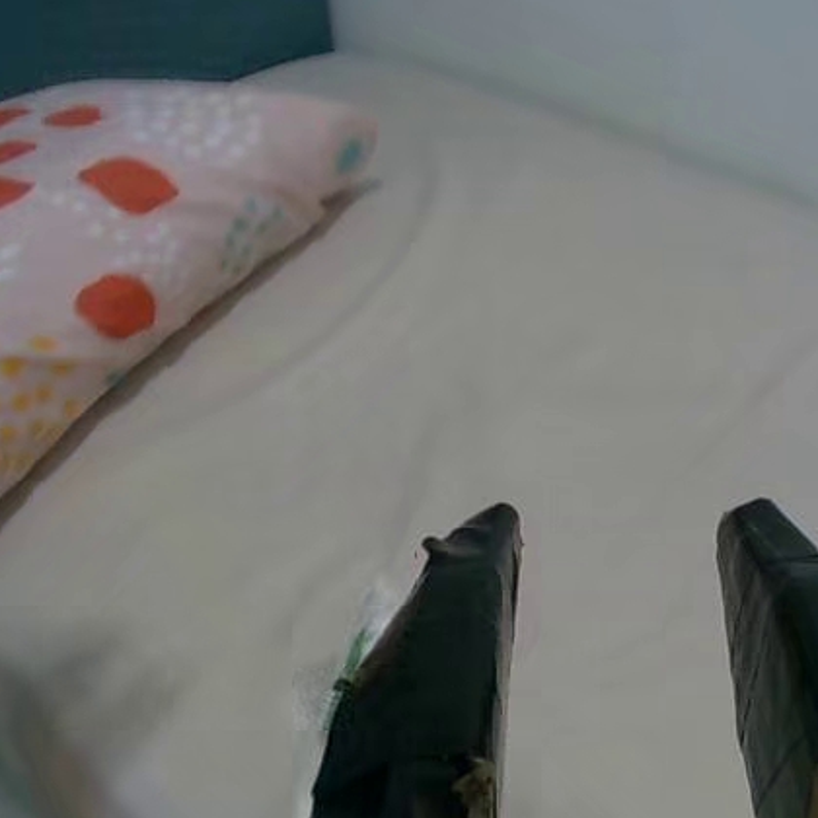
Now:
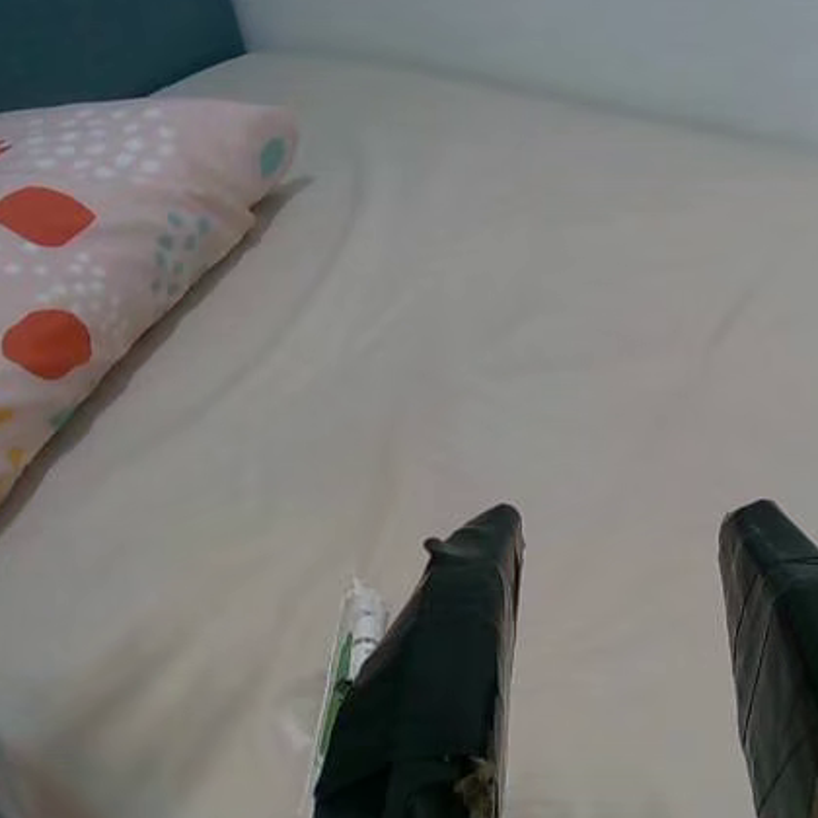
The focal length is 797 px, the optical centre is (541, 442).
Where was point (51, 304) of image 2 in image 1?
[126, 270]
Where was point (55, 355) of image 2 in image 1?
[121, 318]
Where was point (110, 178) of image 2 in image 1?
[196, 157]
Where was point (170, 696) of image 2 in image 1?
[184, 660]
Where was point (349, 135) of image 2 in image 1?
[424, 145]
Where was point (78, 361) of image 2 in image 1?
[141, 326]
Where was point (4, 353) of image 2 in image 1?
[76, 309]
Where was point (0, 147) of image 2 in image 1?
[101, 114]
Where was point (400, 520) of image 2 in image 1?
[425, 525]
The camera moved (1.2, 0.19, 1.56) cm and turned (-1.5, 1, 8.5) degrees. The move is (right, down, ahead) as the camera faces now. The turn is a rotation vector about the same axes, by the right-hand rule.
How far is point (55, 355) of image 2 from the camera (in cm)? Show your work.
Match in image 1: (121, 318)
Lens distortion: small
With the camera's turn undone = (121, 318) rotated by (1.5, -1, -8.5) degrees = (86, 361)
Disparity in x = 86 - 55 = 31 px
Pixels from centre = 86 - 541 = -455 px
Depth = (focal length * move right - pixels from centre * move ahead) / disparity = (797 * 1.2 - (-455) * 1.56) / 31 = (956.4 - (-709.8)) / 31 = 1666.2 / 31 = 53.7 cm
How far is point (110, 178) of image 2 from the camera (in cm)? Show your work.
Match in image 1: (196, 157)
Lens distortion: small
With the camera's turn undone = (196, 157) rotated by (1.5, -1, -8.5) degrees = (136, 187)
Disparity in x = 136 - 110 = 26 px
Pixels from centre = 136 - 541 = -405 px
Depth = (focal length * move right - pixels from centre * move ahead) / disparity = (797 * 1.2 - (-405) * 1.56) / 26 = (956.4 - (-631.8)) / 26 = 1588.2 / 26 = 61.1 cm
